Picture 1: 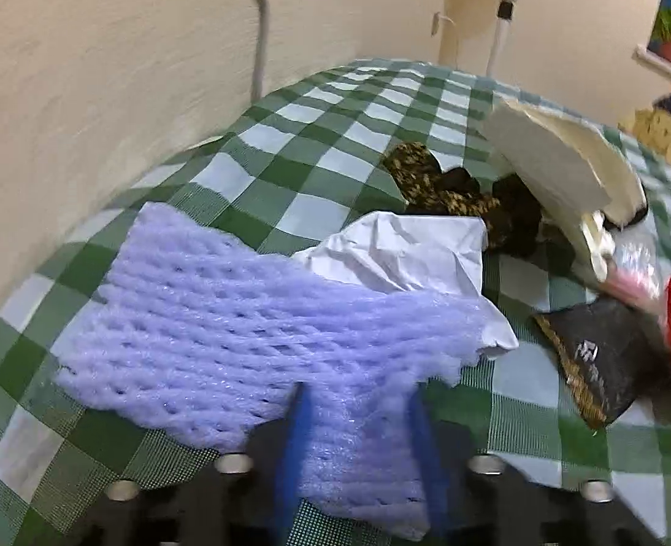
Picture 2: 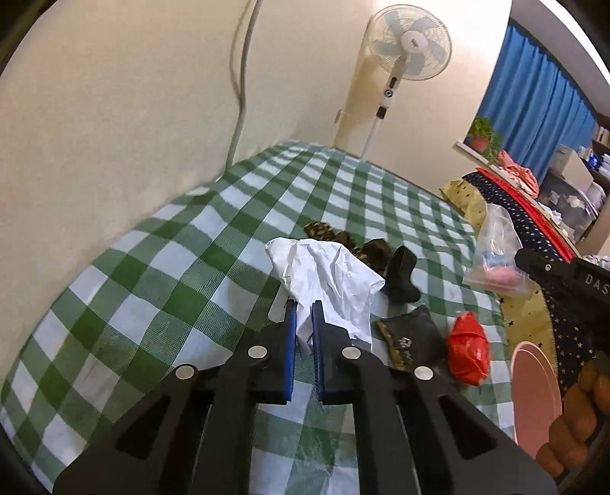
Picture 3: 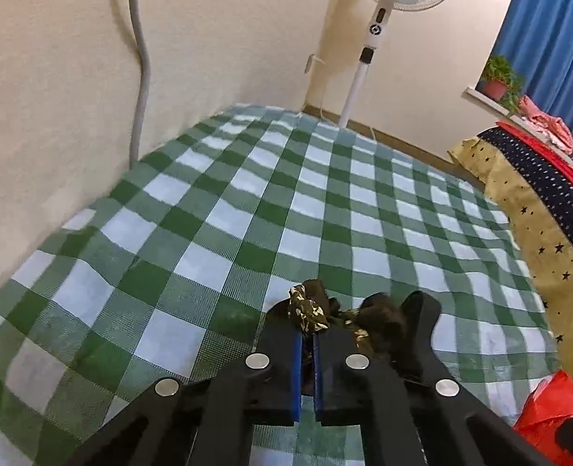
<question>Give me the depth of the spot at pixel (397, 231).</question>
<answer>Somewhere near 28.5cm.</answer>
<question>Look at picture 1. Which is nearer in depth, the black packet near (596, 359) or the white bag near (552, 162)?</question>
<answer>That's the white bag.</answer>
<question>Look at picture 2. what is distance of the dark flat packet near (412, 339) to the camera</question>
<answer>Its depth is about 19.5cm.</answer>
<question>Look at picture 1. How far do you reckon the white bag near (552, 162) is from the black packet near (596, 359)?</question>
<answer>~9.5cm</answer>
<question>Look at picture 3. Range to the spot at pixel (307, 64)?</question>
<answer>Estimated at 101.3cm.</answer>
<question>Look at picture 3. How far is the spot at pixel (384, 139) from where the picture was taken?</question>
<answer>Approximately 137.3cm.</answer>
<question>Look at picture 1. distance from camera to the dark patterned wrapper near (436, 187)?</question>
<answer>Roughly 19.2cm.</answer>
